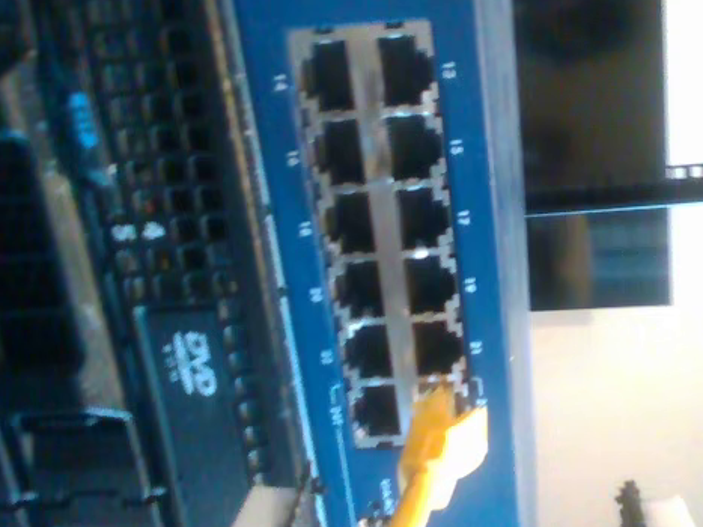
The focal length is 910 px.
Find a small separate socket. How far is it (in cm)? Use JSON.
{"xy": [431, 283], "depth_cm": 18.6}
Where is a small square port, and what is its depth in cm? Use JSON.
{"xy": [414, 143], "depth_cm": 17.5}
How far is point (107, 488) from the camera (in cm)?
19.3
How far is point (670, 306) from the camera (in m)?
2.505
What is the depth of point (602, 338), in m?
2.552
